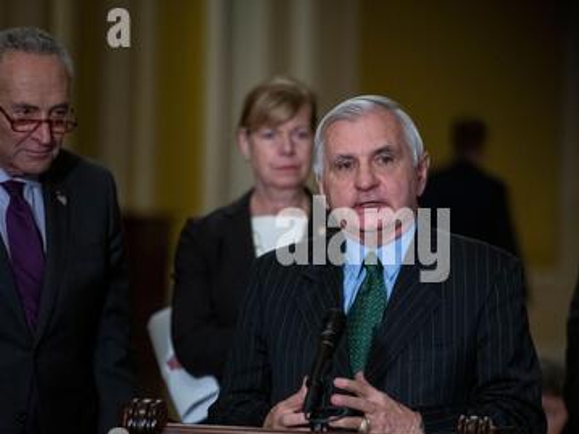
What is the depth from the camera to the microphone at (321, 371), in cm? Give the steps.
Edge pixels: (336, 308), (308, 419)
Actual size across the line of sight ≈ 19.6 cm
Size in the image = √((336 - 308)² + (419 - 308)²) = 114 px
Focal length ≈ 2720 px
Distance = focal length · actual size / size in the image = 2720 · 19.6 / 114 = 467.6 cm
